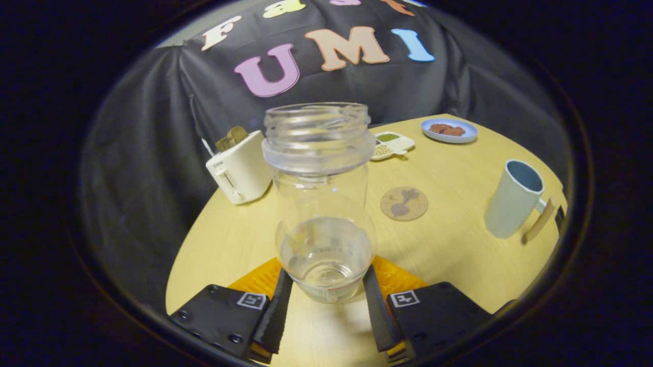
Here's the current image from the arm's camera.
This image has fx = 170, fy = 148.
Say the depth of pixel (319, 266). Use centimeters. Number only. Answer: 9
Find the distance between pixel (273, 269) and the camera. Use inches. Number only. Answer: 4
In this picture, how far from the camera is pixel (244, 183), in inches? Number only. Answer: 14
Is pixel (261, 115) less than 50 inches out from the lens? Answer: yep
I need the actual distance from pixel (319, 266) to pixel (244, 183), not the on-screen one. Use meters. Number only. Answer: 0.33
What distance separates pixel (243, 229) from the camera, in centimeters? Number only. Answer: 31
